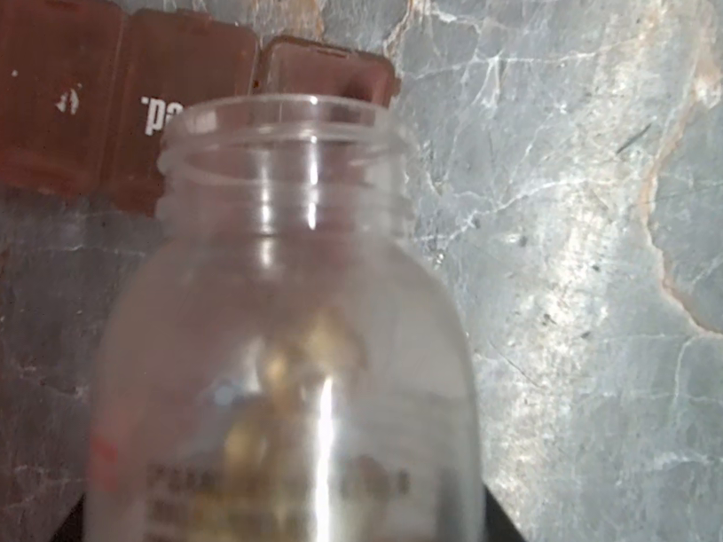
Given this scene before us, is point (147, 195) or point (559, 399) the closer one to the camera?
point (147, 195)

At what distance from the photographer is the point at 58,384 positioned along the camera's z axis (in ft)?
0.491

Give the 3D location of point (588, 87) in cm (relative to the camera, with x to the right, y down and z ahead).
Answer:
(5.1, -4.0, 14.1)

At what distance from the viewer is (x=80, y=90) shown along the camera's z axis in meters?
0.114

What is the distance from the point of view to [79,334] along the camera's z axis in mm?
147

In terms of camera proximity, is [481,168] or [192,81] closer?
[192,81]

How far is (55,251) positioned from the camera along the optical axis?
0.143m

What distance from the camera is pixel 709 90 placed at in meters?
0.142

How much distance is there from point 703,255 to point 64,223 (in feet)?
0.497

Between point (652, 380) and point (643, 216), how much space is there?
0.036m

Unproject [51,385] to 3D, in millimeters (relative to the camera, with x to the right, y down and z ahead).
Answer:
(-79, 27, 150)

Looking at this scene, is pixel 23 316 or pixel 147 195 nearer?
pixel 147 195

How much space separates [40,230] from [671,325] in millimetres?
152

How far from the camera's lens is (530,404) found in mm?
155

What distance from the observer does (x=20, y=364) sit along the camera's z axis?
148 millimetres

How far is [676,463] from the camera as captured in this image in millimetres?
158

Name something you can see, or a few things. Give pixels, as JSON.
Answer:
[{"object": "clear bottle", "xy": [286, 376]}]

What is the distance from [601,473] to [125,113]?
0.438 ft
